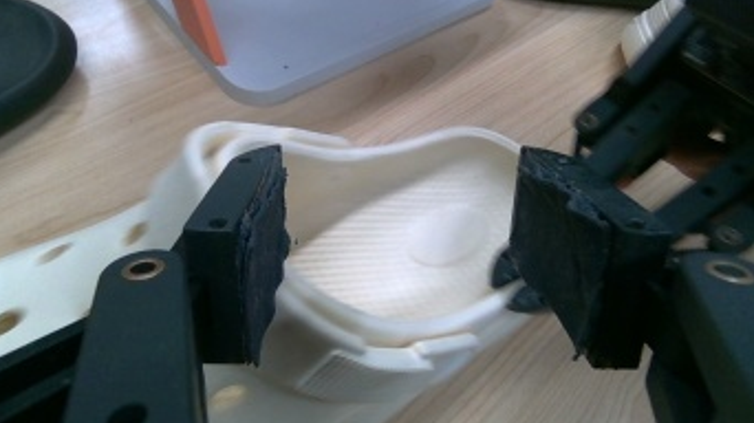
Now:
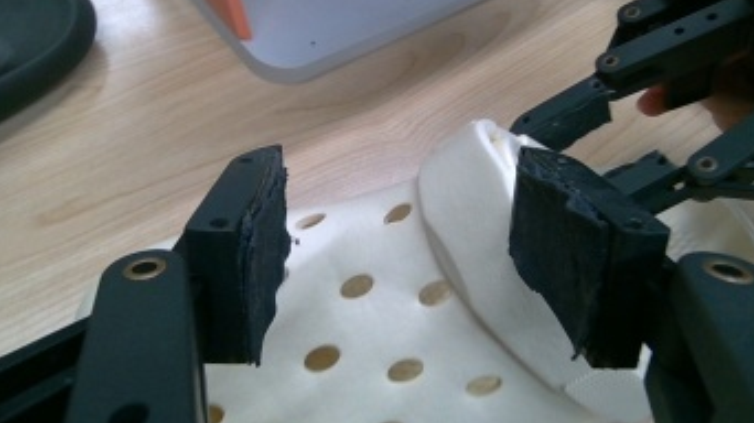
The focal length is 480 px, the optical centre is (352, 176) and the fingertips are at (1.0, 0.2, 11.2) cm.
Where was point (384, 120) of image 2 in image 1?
[354, 139]
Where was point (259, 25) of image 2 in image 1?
[233, 51]
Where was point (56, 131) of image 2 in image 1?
[36, 153]
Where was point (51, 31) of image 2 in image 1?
[33, 59]
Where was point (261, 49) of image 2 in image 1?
[235, 73]
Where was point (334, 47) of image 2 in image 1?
[305, 70]
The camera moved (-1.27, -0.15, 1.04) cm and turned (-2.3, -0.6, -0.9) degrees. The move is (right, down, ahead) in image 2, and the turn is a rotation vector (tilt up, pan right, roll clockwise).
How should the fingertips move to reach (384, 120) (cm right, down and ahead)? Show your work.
In image 1: (354, 139)
Lens distortion: small
With the camera's turn undone = (354, 139) rotated by (2.3, 0.6, 0.9) degrees = (360, 120)
Parallax in x = 360 - 384 = -24 px
Pixels from centre = 360 - 352 = 8 px
Depth = (focal length × move right - pixels from centre × move ahead) / parallax = (480 × (-1.27) - 8 × 1.04) / (-24) = (-609.6 - 8.32) / (-24) = -617.92 / (-24) = 25.7 cm
Right of the camera = (x - centre x) × depth / focal length = (384 - 352) × 25.7 / 480 = 1.7 cm
Down from the camera = (y - centre y) × depth / focal length = (120 - 176) × 25.7 / 480 = -3.0 cm
From the fingertips = (right, down, depth) - fingertips = (1.7, -3.0, 25.7) - (1.0, 0.2, 11.2) = (0.7, -3.2, 14.5) cm
Between the fingers? no
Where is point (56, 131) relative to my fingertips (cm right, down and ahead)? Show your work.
In image 1: (36, 153)
Lens distortion: small
With the camera's turn undone = (36, 153) rotated by (2.3, 0.6, 0.9) degrees = (43, 129)
Parallax in x = 43 - 56 = -13 px
Pixels from centre = 43 - 352 = -309 px
Depth = (focal length × move right - pixels from centre × move ahead) / parallax = (480 × (-1.27) - (-309) × 1.04) / (-13) = (-609.6 - (-321.36)) / (-13) = -288.24 / (-13) = 22.2 cm
Right of the camera = (x - centre x) × depth / focal length = (56 - 352) × 22.2 / 480 = -13.7 cm
Down from the camera = (y - centre y) × depth / focal length = (131 - 176) × 22.2 / 480 = -2.1 cm
From the fingertips = (right, down, depth) - fingertips = (-13.7, -2.1, 22.2) - (1.0, 0.2, 11.2) = (-14.7, -2.3, 11.0) cm
Between the fingers? no
